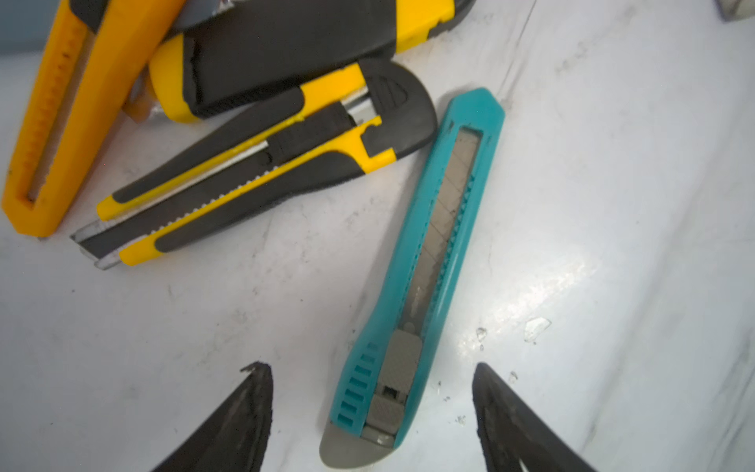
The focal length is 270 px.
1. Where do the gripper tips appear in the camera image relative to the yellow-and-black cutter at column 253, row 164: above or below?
below
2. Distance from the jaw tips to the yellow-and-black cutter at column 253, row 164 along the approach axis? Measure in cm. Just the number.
4
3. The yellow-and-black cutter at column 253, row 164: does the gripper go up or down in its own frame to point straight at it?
up
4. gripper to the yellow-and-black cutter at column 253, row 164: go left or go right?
left
